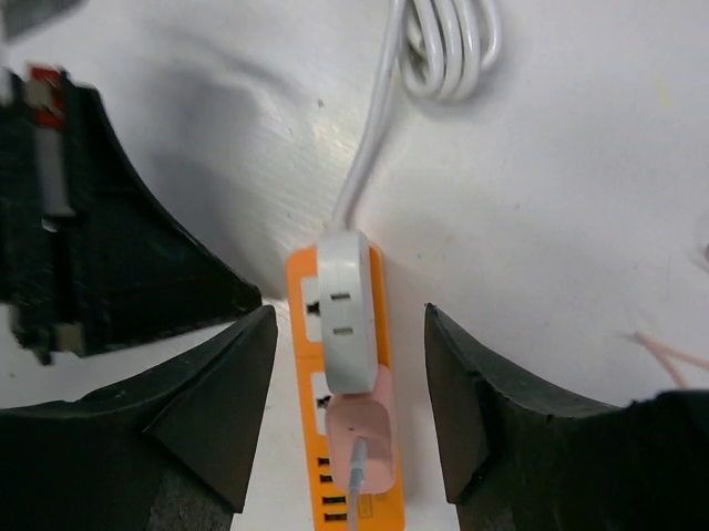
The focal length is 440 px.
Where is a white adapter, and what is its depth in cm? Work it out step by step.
Position in the image: (343, 249)
Edge pixels: (340, 232), (353, 393)
Size in the image = sqrt((353 - 340)^2 + (393 - 232)^2) = 162 px
Physical size ≈ 6.4 cm
Distance from the camera = focal length * physical size / size in the image = 440 * 6.4 / 162 = 17.4 cm
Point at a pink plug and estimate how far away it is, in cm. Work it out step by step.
Position in the image: (356, 417)
Edge pixels: (327, 430), (394, 429)
Size in the image = sqrt((394 - 327)^2 + (430 - 429)^2) = 67 px
Physical size ≈ 2.8 cm
Distance from the camera = focal length * physical size / size in the image = 440 * 2.8 / 67 = 18.4 cm
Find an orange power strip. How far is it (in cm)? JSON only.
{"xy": [380, 511], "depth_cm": 20.9}
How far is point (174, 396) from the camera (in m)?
0.08
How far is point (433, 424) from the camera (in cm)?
24.9
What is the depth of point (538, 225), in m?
0.24
